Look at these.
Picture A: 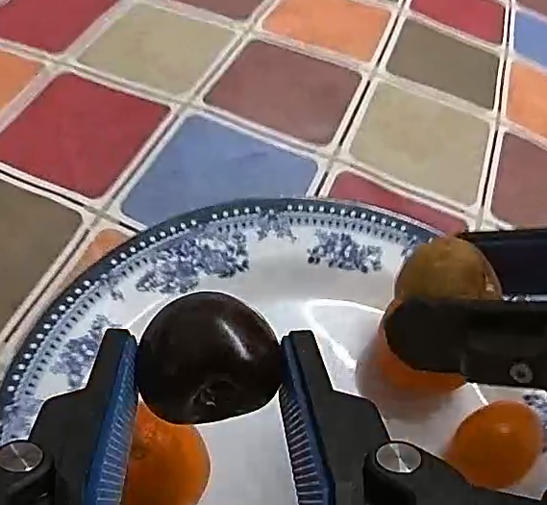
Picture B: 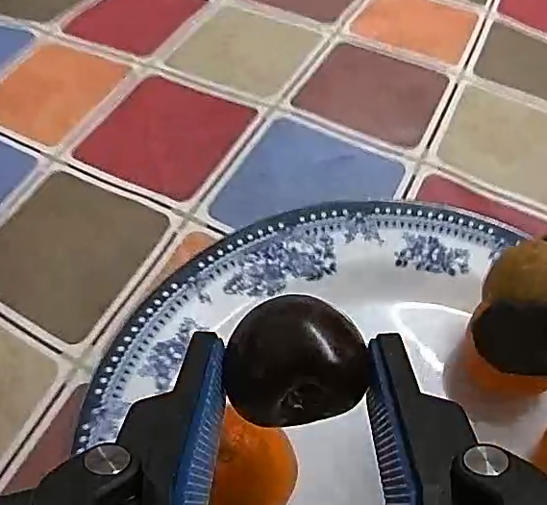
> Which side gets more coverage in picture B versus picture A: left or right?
Left
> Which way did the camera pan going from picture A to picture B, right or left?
Left
